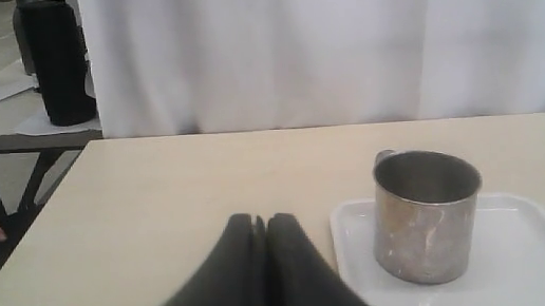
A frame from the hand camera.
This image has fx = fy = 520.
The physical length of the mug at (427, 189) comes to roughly 0.113m.
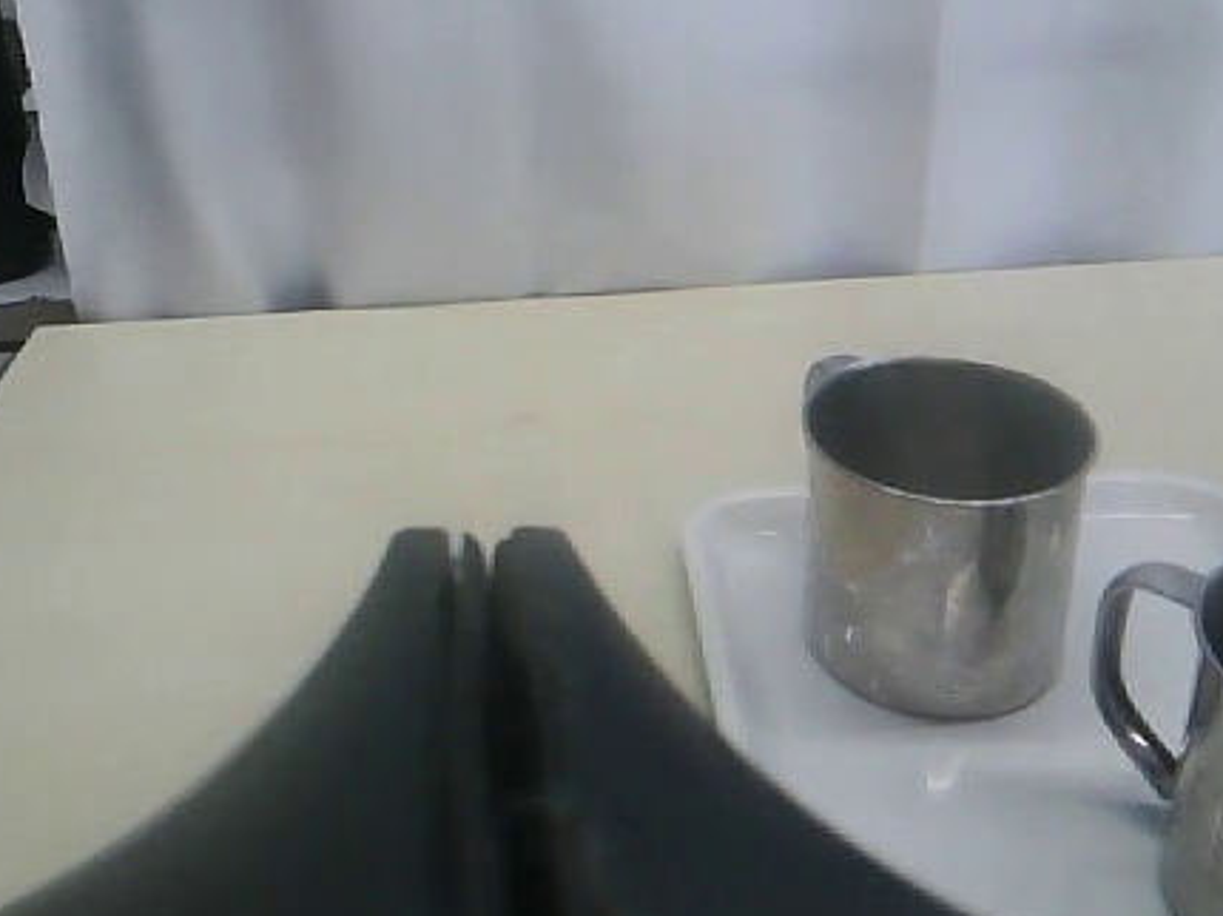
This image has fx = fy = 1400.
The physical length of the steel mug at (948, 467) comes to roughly 0.113m.
